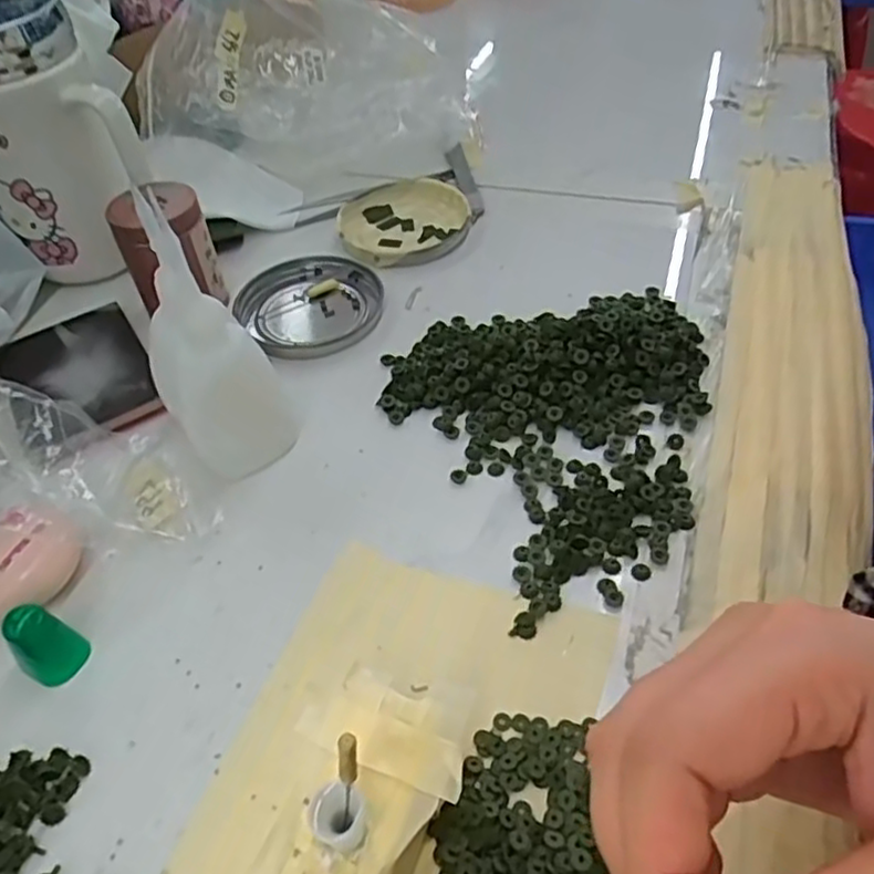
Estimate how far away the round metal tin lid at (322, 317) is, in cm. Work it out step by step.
Edge pixels: (231, 307), (383, 307)
Actual span: about 8.3 cm
Apparent span = 383 - 231 = 152 px
Focal length: about 750 px
Distance = focal length * actual span / apparent span = 750 * 8.3 / 152 = 41.0 cm
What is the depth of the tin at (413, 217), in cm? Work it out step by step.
Edge pixels: (342, 243), (469, 204)
Actual span: about 8.1 cm
Apparent span = sqrt((469 - 342)^2 + (243 - 204)^2) = 133 px
Distance = focal length * actual span / apparent span = 750 * 8.1 / 133 = 45.7 cm
